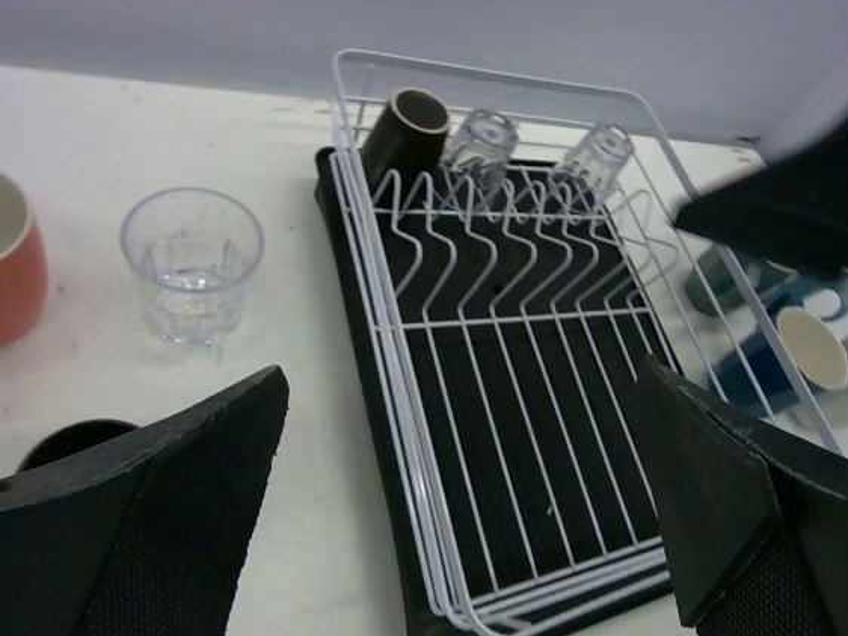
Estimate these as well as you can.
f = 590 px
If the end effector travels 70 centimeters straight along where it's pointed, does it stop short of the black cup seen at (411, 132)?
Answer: No.
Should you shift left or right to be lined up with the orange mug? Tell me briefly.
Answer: Hmm, left.
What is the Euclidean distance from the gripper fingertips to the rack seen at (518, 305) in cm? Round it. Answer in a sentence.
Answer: It's 35 centimeters.
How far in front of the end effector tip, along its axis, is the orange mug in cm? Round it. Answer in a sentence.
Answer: It's 16 centimeters.
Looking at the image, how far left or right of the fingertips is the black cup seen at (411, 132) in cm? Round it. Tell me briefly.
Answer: Approximately 5 centimeters to the left.
